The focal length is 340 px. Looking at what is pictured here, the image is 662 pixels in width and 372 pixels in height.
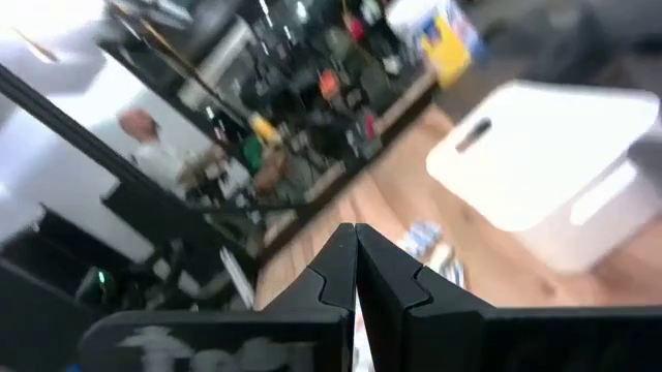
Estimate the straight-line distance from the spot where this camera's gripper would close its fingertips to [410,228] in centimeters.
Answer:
41.0

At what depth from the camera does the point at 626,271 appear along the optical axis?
0.248m

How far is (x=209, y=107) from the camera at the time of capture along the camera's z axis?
8.012 feet

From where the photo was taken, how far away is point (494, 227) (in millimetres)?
391

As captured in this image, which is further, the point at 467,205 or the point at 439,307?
the point at 467,205

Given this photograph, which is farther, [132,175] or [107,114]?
[107,114]

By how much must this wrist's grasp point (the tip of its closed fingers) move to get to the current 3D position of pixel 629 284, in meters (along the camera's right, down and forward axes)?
(0.204, 0.052, 0.132)

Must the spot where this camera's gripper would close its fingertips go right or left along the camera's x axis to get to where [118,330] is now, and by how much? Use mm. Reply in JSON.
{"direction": "left", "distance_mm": 33}

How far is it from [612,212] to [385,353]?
26.9 cm

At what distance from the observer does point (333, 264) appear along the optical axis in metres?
0.077

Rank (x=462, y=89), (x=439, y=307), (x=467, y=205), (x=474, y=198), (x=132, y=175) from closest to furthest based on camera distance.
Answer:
(x=439, y=307)
(x=474, y=198)
(x=467, y=205)
(x=462, y=89)
(x=132, y=175)

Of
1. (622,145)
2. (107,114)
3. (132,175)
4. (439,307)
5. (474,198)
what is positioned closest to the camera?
(439,307)

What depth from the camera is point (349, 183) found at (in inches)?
31.96

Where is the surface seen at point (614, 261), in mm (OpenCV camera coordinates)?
(219, 58, 259)

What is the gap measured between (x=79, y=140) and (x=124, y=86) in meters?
1.822

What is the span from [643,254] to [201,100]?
2.550 meters

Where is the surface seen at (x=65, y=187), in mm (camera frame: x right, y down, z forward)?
(-1282, 4, 1636)

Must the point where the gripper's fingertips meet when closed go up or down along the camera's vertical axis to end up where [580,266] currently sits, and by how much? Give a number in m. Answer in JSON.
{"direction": "down", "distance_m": 0.046}

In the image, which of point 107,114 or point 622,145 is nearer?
point 622,145

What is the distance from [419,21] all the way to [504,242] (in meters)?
0.427

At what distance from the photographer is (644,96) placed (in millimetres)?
341

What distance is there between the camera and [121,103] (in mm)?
2207

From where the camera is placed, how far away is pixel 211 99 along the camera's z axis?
2456 millimetres

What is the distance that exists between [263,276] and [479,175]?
23.05 inches

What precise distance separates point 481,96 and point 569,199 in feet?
1.138

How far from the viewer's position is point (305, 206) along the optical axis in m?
0.852

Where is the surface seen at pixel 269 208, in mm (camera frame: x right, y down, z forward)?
(-158, 56, 896)
